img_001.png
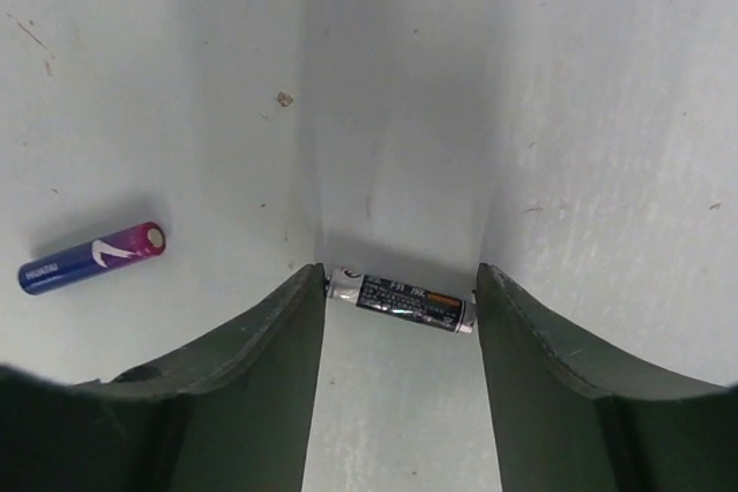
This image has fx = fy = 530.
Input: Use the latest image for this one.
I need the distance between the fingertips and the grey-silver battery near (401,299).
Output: ~7 mm.
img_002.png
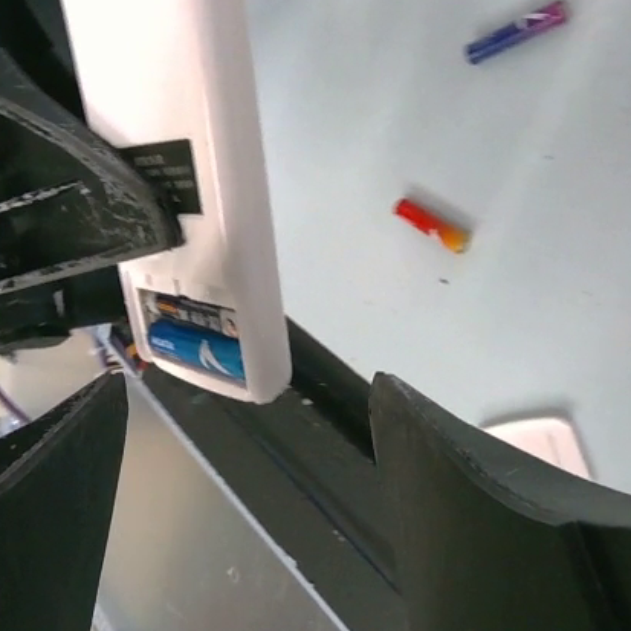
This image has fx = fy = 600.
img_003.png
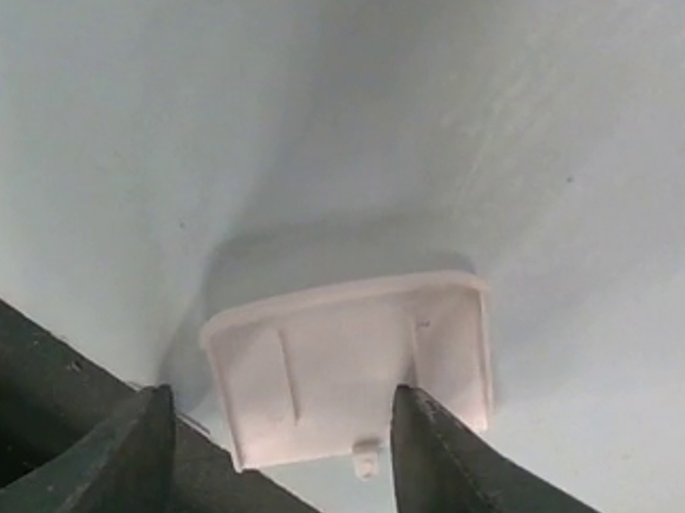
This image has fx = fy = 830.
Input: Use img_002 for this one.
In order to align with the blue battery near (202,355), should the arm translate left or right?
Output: Left.
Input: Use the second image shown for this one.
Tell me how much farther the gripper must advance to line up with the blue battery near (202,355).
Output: ~7 mm.
